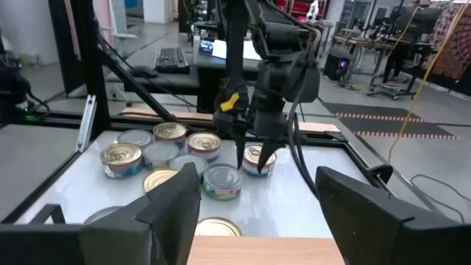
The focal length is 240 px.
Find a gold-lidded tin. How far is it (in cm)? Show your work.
Location: (160, 175)
Opposite edges: (143, 186), (171, 169)
Size in pixels = sqrt((171 - 143)^2 + (186 - 169)^2) = 33 px
Actual size ≈ 6.4 cm
Depth = focal length * actual size / size in pixels = 240 * 6.4 / 33 = 46.5 cm
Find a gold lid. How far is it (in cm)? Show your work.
Location: (121, 153)
Opposite edges: (101, 154), (140, 154)
Size in pixels = 140 - 101 = 39 px
Actual size ≈ 8.4 cm
Depth = focal length * actual size / size in pixels = 240 * 8.4 / 39 = 51.7 cm
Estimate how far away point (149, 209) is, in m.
0.07
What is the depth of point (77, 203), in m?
0.45
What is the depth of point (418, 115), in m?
3.87
